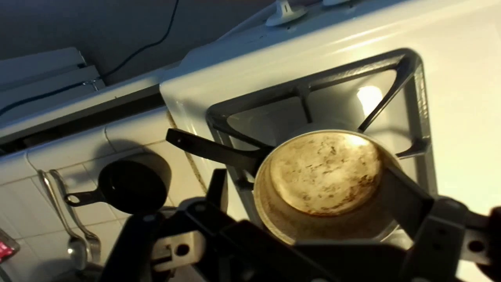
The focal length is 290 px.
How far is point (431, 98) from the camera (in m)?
0.338
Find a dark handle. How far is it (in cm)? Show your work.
Location: (211, 149)
Endpoints: (171, 144), (262, 161)
Span in pixels = √((262 - 171)² + (161 - 144)²) = 93 px
True span ≈ 10.1 cm
Distance = focal length × true span / span in pixels = 290 × 10.1 / 93 = 31.5 cm
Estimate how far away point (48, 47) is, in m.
1.381
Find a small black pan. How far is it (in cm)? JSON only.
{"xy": [135, 185], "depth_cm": 40.7}
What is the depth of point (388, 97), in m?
0.321
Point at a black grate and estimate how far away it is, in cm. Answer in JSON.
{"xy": [419, 117], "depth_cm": 35.0}
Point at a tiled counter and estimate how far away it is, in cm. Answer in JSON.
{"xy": [23, 208], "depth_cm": 50.8}
